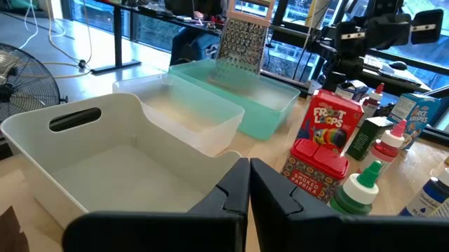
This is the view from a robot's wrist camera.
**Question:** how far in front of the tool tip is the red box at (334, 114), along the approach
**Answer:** 22.8 cm.

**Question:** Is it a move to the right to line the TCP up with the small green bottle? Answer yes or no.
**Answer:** Yes.

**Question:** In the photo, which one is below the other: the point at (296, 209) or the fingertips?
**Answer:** The point at (296, 209).

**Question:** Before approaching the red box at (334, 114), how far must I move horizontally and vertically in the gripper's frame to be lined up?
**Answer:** Right: 14.9 cm, down: 4.0 cm.

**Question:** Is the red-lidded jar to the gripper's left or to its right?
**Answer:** Right.

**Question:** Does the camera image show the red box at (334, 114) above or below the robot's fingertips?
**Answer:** Above.

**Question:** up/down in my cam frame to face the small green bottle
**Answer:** Down.

